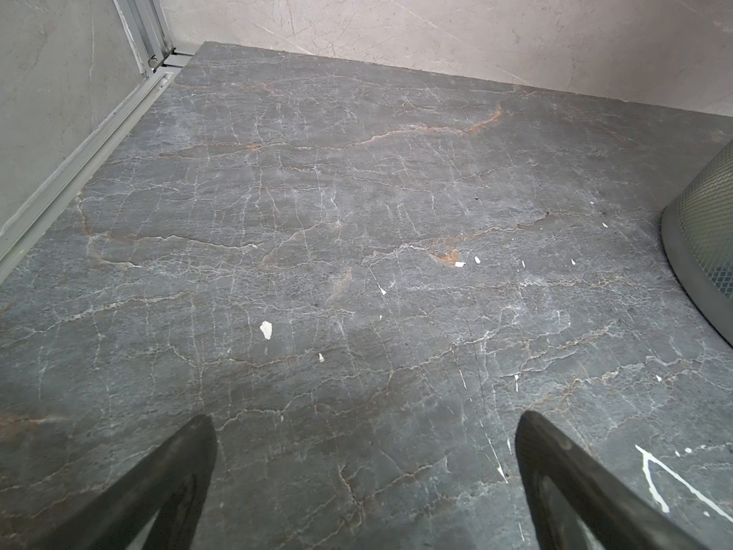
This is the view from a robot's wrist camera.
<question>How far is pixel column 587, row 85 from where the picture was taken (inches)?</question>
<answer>approximately 14.9 in</answer>
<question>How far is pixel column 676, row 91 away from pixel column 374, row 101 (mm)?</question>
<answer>approximately 398 mm</answer>
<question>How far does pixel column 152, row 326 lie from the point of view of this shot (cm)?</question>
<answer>approximately 16.5 cm</answer>
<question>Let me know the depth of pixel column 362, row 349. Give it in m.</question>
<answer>approximately 0.170 m</answer>
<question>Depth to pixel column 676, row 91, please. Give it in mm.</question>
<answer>approximately 384 mm</answer>
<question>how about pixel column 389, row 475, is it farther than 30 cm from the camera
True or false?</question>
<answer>false</answer>
